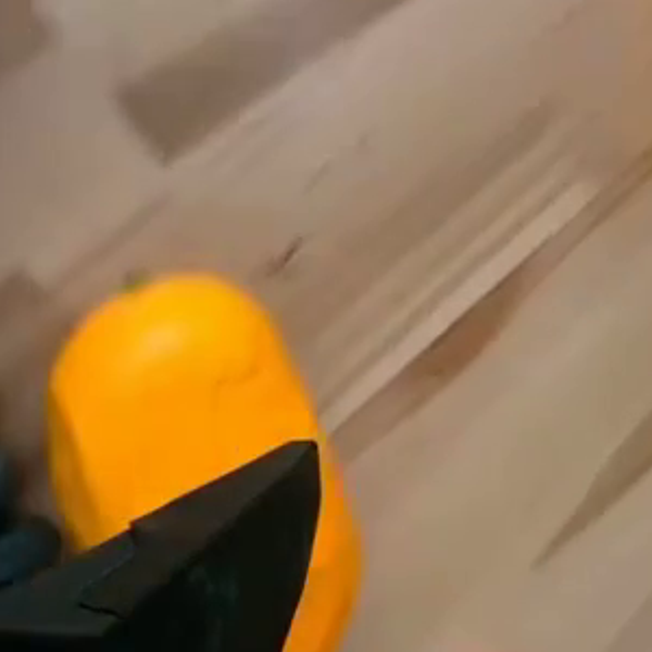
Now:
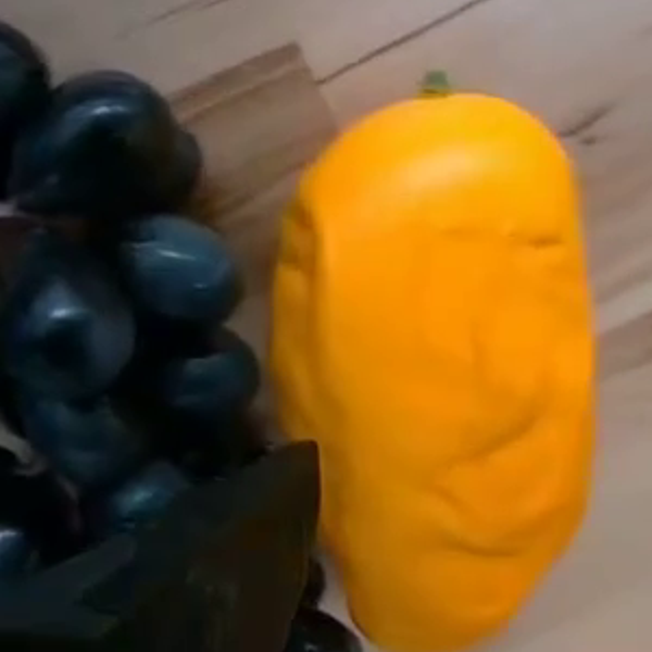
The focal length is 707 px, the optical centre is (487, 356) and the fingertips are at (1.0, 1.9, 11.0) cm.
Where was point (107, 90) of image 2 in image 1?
out of view
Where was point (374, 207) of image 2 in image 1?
[108, 387]
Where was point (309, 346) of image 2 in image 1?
[90, 501]
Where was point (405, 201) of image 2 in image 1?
[130, 380]
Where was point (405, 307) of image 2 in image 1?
[152, 452]
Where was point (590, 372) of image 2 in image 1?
[331, 457]
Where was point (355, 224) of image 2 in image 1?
[97, 403]
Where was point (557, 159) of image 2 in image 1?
[244, 310]
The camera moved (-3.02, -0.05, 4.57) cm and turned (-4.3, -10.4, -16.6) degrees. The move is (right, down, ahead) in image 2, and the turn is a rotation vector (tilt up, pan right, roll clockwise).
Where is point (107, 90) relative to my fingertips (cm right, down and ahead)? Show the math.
Same point in image 1: out of view, so can't triangulate
Depth ≈ 9.5 cm
Right of the camera = (x - centre x) × depth / focal length = (107 - 487) × 9.5 / 707 = -5.1 cm
Down from the camera = (y - centre y) × depth / focal length = (90 - 356) × 9.5 / 707 = -3.6 cm
From the fingertips = (right, down, depth) - fingertips = (-5.1, -3.6, 9.5) - (1.0, 1.9, 11.0) = (-6.1, -5.5, -1.5) cm
Between the fingers? no
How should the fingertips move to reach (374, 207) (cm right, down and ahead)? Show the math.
Same point in image 1: (108, 387)
Lens distortion: small
With the camera's turn undone = (108, 387) rotated by (4.3, 10.4, 16.6) degrees = (271, 250)
Shift in x = 271 - 374 = -103 px
Pixels from centre = 271 - 487 = -216 px
Depth = (focal length × move right - pixels from centre × move ahead) / shift = (707 × (-3.02) - (-216) × 4.57) / (-103) = (-2135.14 - (-987.12)) / (-103) = -1148.02 / (-103) = 11.1 cm
Right of the camera = (x - centre x) × depth / focal length = (374 - 487) × 11.1 / 707 = -1.8 cm
Down from the camera = (y - centre y) × depth / focal length = (207 - 356) × 11.1 / 707 = -2.3 cm
From the fingertips = (right, down, depth) - fingertips = (-1.8, -2.3, 11.1) - (1.0, 1.9, 11.0) = (-2.8, -4.2, 0.1) cm
Between the fingers? no
